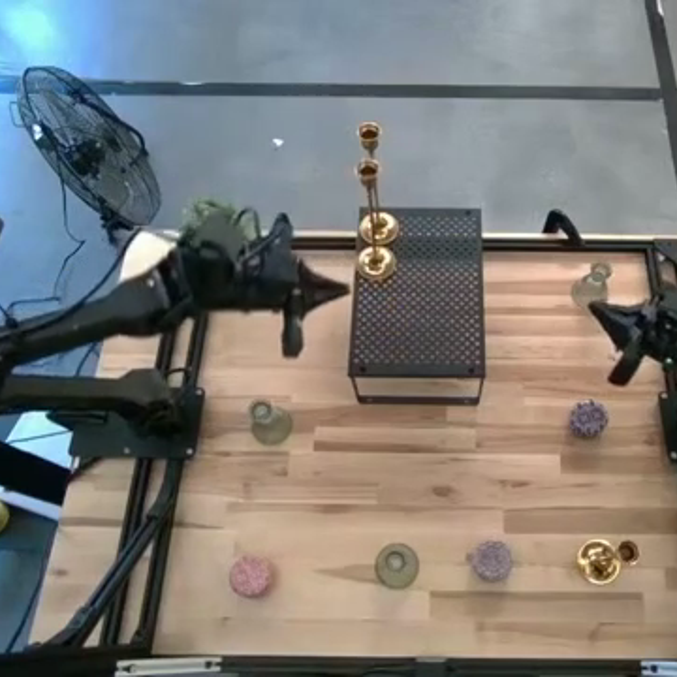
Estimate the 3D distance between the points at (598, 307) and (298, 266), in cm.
44.5
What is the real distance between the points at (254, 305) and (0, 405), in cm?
32.2
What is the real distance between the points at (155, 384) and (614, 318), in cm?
69.9
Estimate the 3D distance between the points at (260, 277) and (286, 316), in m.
0.067
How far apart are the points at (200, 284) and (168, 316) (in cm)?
5.4
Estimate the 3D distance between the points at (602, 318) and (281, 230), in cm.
48.2
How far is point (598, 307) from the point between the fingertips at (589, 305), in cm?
1.6
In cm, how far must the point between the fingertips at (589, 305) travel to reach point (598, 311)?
2.1
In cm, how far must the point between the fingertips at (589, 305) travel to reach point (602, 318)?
3.0
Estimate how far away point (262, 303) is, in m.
0.791
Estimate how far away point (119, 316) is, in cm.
71.7
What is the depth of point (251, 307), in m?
0.791
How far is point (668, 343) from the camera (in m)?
0.837
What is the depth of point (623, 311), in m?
0.888
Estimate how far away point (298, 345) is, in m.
0.772
